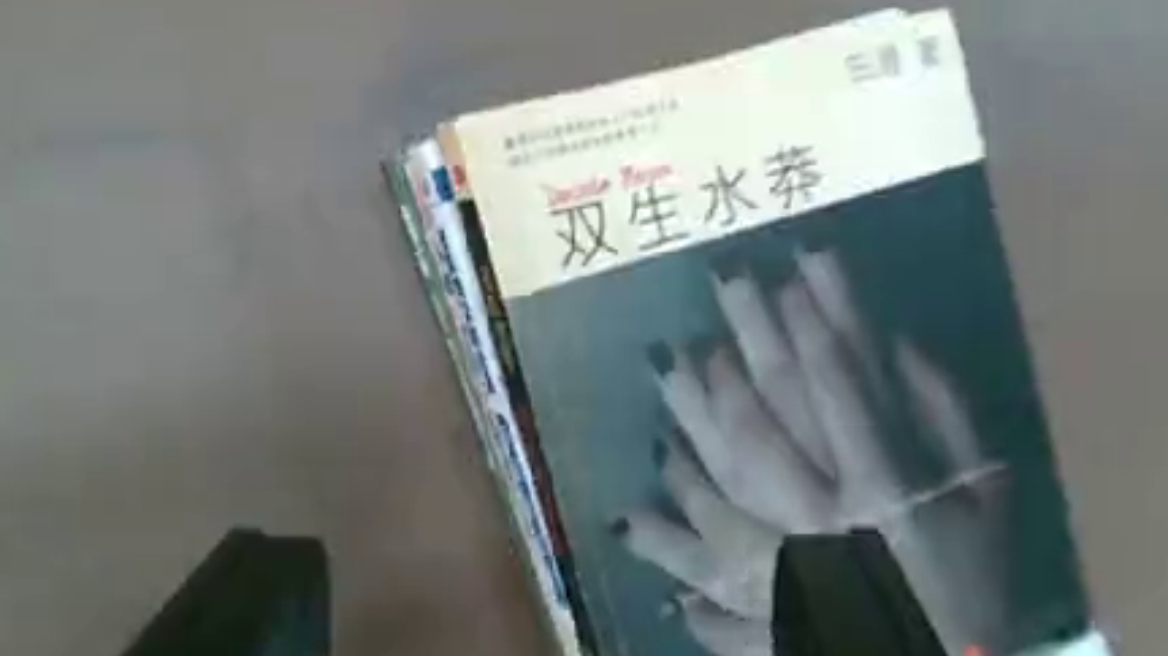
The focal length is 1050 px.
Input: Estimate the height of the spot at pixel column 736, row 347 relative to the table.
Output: 5.9 cm
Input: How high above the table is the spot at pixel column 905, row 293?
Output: 6.0 cm
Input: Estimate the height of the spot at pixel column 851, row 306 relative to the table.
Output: 6.0 cm
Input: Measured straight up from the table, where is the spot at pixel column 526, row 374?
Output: 5.8 cm
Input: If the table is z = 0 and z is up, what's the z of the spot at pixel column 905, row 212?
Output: 6.0 cm
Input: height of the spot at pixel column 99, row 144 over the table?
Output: 0.0 cm
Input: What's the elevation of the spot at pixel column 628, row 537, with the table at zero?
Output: 5.7 cm
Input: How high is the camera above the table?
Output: 32.8 cm
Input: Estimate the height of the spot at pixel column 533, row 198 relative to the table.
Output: 6.0 cm
